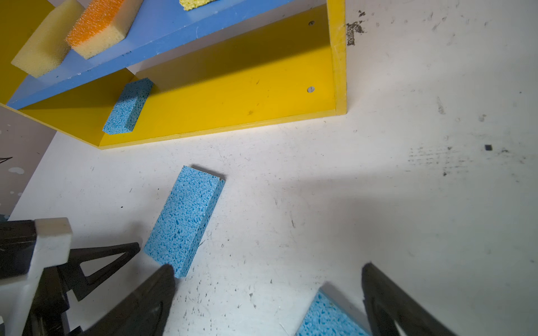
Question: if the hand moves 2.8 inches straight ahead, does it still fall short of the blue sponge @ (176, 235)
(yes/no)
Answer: yes

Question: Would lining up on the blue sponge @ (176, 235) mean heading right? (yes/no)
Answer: no

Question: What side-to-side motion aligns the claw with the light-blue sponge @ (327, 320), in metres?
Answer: 0.049 metres to the right

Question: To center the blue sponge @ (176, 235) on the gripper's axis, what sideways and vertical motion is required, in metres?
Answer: 0.120 metres to the left, 0.096 metres down

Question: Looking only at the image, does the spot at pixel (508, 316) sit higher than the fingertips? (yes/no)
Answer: no

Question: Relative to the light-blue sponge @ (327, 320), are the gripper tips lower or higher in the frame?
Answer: higher

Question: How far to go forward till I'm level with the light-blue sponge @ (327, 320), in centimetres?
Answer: approximately 2.4 centimetres

